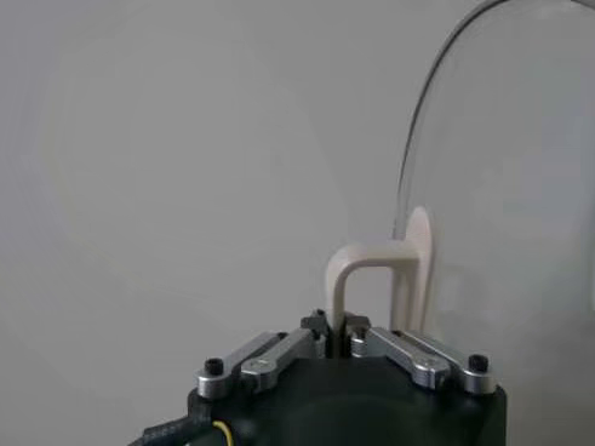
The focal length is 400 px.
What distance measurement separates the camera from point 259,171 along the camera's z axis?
1.931ft

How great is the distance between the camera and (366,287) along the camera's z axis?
628 millimetres

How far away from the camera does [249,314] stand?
68.3 cm

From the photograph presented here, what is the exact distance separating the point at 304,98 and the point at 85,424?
80.6cm

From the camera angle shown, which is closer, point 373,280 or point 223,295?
point 373,280

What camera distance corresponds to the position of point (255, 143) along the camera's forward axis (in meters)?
0.575

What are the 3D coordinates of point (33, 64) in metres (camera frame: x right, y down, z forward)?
(-0.387, -0.232, 0.596)

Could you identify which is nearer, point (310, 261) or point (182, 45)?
point (182, 45)

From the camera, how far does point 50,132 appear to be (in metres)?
0.634

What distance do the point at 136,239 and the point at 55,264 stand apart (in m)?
0.177

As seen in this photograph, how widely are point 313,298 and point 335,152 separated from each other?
24.3 centimetres

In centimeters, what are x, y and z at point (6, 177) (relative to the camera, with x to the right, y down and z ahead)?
(-47.8, -7.5, 66.8)

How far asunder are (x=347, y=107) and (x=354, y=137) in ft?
0.137

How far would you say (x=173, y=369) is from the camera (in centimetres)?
75.5

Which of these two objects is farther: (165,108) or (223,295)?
(223,295)

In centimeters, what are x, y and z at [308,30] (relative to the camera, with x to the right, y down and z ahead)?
(1.4, -24.6, 51.1)

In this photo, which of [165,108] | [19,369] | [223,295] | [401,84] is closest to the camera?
[401,84]

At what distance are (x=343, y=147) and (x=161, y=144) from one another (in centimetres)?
27.1

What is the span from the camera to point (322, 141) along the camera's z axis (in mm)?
557

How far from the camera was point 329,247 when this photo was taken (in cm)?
61.4

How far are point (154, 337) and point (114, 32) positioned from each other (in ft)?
1.654

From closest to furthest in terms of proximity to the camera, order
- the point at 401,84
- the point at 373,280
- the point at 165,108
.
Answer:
1. the point at 401,84
2. the point at 165,108
3. the point at 373,280

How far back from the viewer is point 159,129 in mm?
595
